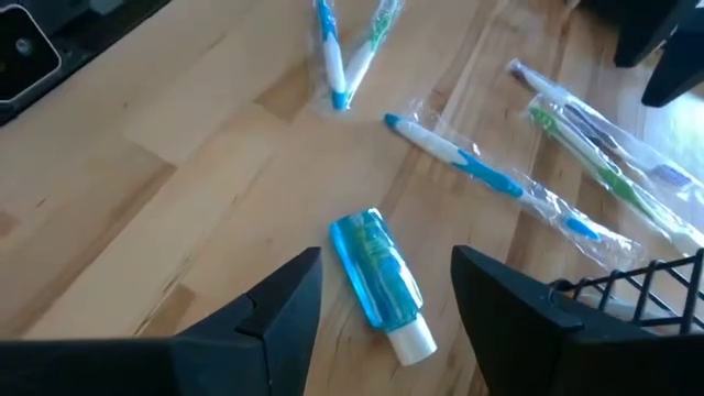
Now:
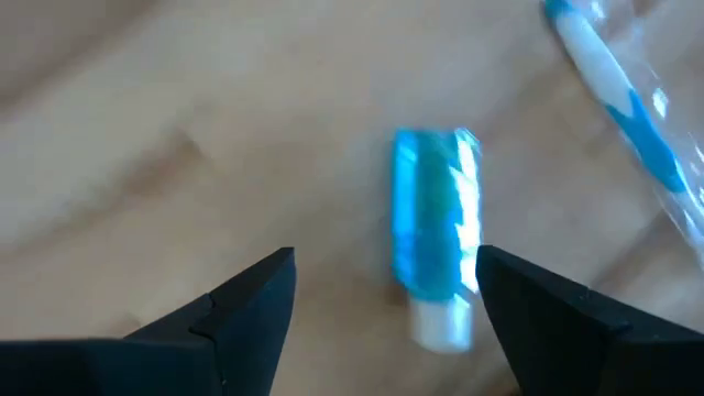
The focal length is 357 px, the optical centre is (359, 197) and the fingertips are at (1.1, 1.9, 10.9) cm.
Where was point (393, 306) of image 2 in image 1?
[378, 348]
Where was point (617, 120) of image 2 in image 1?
[462, 168]
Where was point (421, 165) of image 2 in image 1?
[353, 236]
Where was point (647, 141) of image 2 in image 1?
[486, 174]
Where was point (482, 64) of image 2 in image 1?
[364, 166]
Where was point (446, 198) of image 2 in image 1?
[377, 249]
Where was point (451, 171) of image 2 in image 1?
[373, 232]
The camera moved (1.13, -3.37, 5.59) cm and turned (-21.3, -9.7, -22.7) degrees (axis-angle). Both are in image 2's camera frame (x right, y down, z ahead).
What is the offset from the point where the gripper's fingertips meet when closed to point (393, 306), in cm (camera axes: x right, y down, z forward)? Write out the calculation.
In image 1: (378, 348)
Lens distortion: small
Without the rotation = (378, 348) rotated by (21.3, 9.7, 22.7) degrees = (404, 218)
Disparity in y = 218 − 306 = -88 px
Pixels from centre = 218 − 197 = 21 px
Depth = (focal length × move down − pixels from centre × move ahead) / disparity = (357 × (-3.37) − 21 × 5.59) / (-88) = (-1203.09 − 117.39) / (-88) = -1320.48 / (-88) = 15.0 cm
Right of the camera = (x − centre x) × depth / focal length = (393 − 359) × 15.0 / 357 = 1.4 cm
Down from the camera = (y − centre y) × depth / focal length = (306 − 197) × 15.0 / 357 = 4.6 cm
Offset = (right, down, depth) − fingertips = (1.4, 4.6, 15.0) − (1.1, 1.9, 10.9) = (0.3, 2.7, 4.1) cm
Between the fingers? no
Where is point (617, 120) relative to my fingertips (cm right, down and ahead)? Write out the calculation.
In image 1: (462, 168)
Lens distortion: too large to triangulate
Estimated depth ≈ 17.1 cm
Right of the camera = (x − centre x) × depth / focal length = (617 − 359) × 17.1 / 357 = 12.4 cm
Down from the camera = (y − centre y) × depth / focal length = (120 − 197) × 17.1 / 357 = -3.7 cm
Offset = (right, down, depth) − fingertips = (12.4, -3.7, 17.1) − (1.1, 1.9, 10.9) = (11.3, -5.6, 6.2) cm
Between the fingers? no
